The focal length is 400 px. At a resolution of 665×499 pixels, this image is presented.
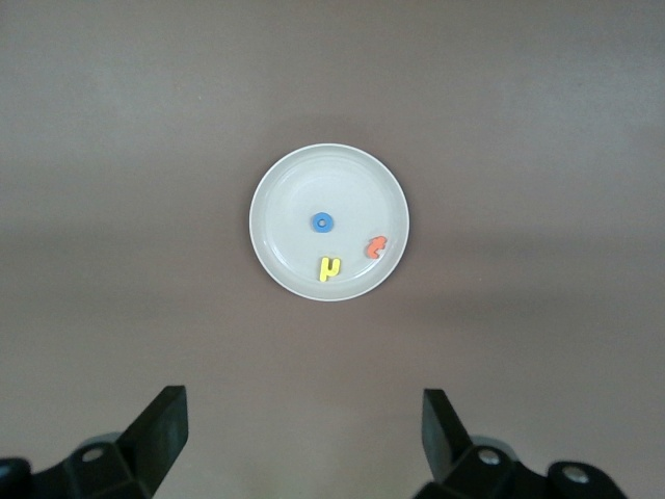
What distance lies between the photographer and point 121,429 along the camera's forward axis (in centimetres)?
60.4

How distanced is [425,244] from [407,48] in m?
0.24

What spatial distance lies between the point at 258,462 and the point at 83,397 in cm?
27.7

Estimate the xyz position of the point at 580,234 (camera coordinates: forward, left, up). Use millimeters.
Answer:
(522, -321, 22)

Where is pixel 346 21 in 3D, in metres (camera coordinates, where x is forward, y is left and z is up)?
(0.467, -0.013, 0.269)

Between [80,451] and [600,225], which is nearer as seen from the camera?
[80,451]

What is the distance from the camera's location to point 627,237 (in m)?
0.52

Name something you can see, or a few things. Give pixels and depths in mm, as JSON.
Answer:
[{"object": "beige plate", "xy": [313, 178], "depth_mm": 504}]

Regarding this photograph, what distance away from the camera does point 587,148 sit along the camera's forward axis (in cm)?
49.7

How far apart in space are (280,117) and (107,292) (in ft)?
1.10

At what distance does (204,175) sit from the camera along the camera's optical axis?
511 mm

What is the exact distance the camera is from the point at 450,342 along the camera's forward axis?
560 millimetres

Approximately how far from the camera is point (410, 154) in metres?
0.50

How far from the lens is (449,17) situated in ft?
1.52

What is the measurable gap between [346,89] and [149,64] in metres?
0.24

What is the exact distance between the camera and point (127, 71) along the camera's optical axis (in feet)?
1.58

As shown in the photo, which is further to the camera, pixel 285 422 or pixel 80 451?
pixel 285 422
